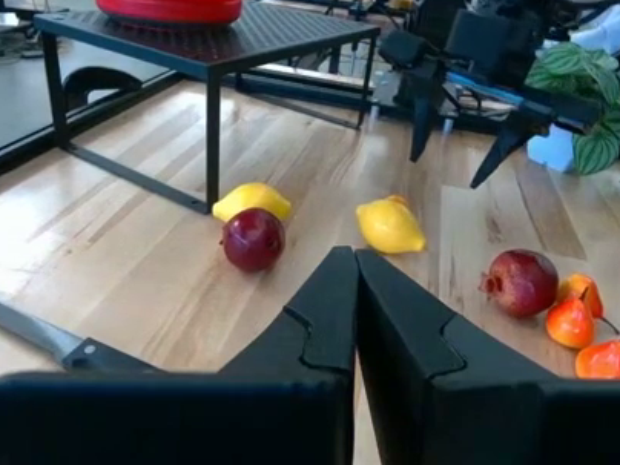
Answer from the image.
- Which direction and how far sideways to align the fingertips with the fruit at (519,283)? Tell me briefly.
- Looks like 14 centimetres right.
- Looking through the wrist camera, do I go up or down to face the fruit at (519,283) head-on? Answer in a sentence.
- Shift down.
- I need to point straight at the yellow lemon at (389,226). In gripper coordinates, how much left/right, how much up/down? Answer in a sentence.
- You'd move 6 centimetres right and 11 centimetres down.
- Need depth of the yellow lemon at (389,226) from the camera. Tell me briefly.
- Depth: 41 centimetres.
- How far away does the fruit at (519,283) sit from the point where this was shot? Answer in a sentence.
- The depth is 36 centimetres.
